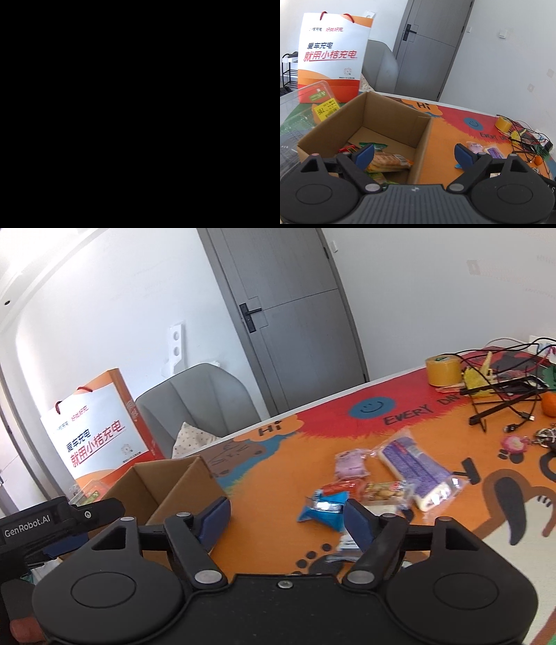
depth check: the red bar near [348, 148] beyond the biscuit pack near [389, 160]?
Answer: yes
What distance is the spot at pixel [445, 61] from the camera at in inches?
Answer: Around 78.1 inches.
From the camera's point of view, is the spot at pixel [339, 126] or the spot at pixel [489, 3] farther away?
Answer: Probably the spot at pixel [489, 3].
